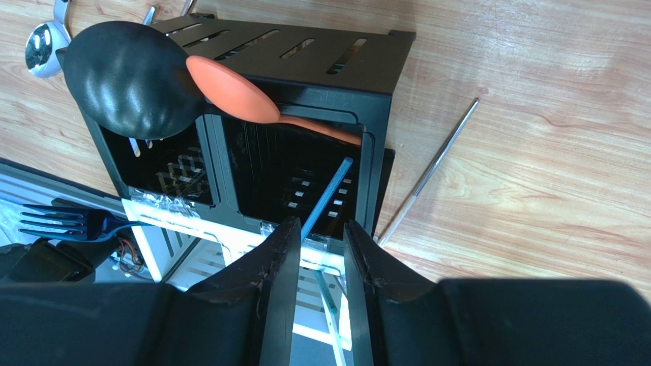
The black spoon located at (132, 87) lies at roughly 0.14 m from the camera.
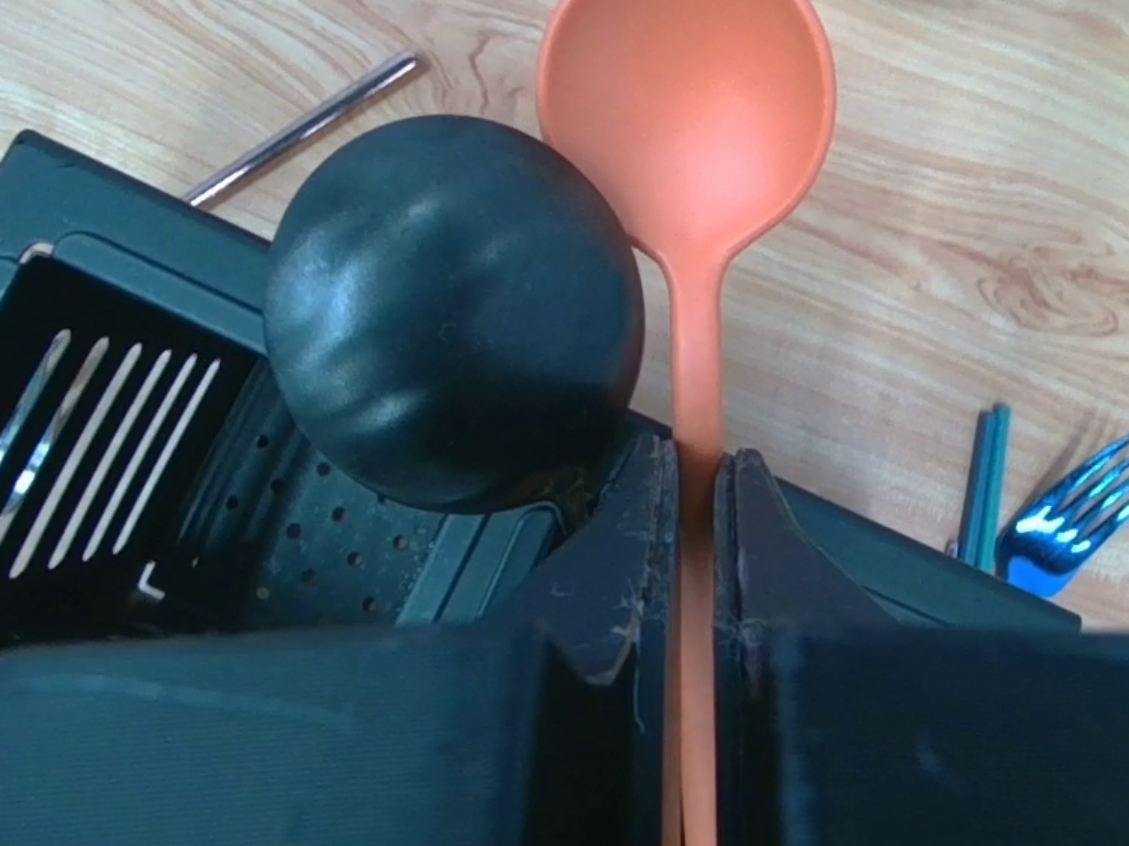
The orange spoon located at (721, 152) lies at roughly 0.14 m from the camera.
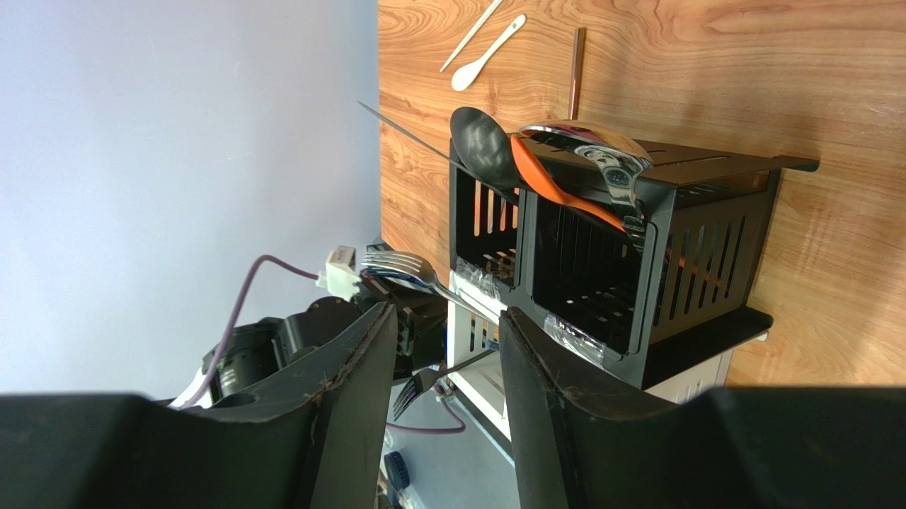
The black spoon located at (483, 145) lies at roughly 0.26 m from the camera.
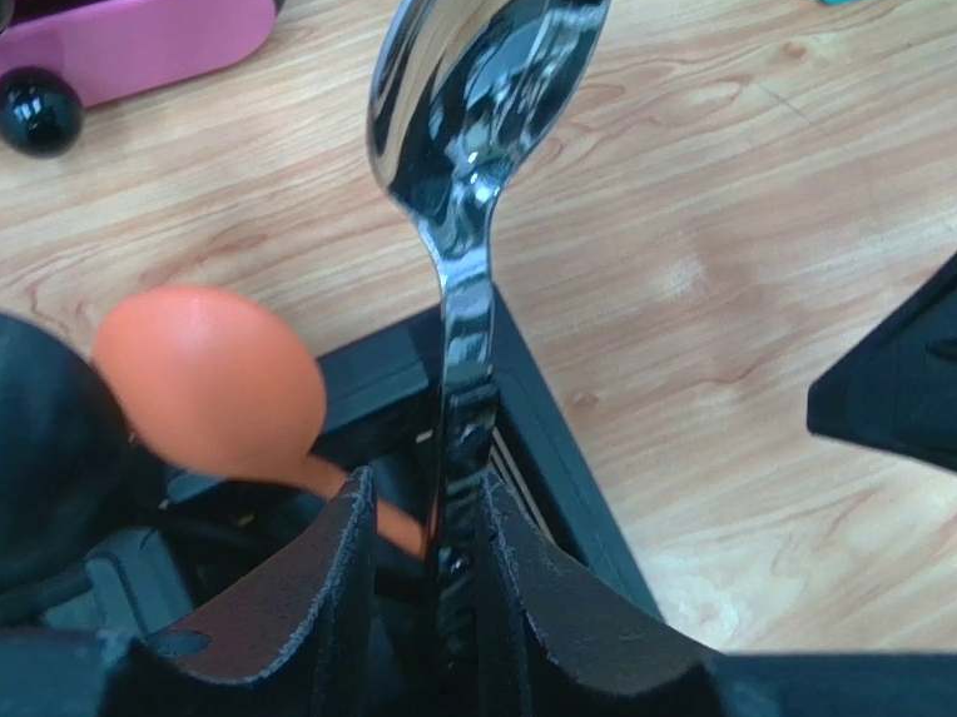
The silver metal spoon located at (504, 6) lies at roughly 0.12 m from the camera.
